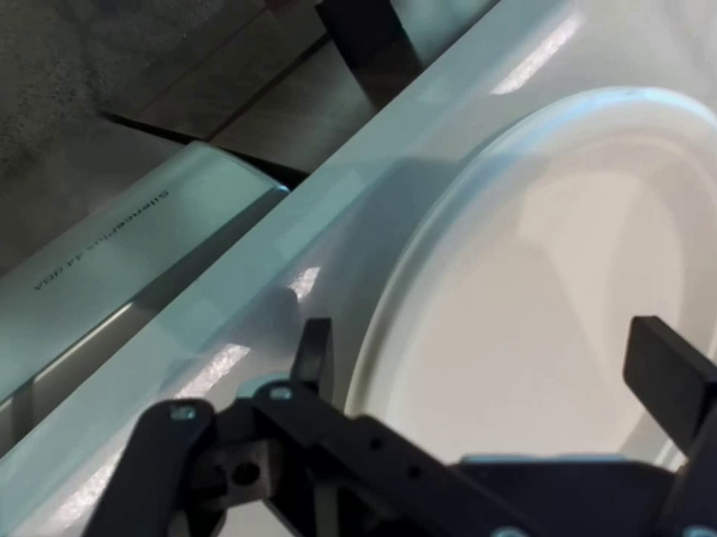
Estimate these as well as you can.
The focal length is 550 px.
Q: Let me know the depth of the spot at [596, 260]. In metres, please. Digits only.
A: 0.218
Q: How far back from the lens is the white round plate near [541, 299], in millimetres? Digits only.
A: 210
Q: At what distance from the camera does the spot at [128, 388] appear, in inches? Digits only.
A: 6.1
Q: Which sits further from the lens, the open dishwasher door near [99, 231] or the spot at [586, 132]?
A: open dishwasher door near [99, 231]
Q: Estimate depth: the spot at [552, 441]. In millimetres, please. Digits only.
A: 241
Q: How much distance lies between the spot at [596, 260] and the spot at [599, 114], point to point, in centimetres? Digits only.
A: 6.4
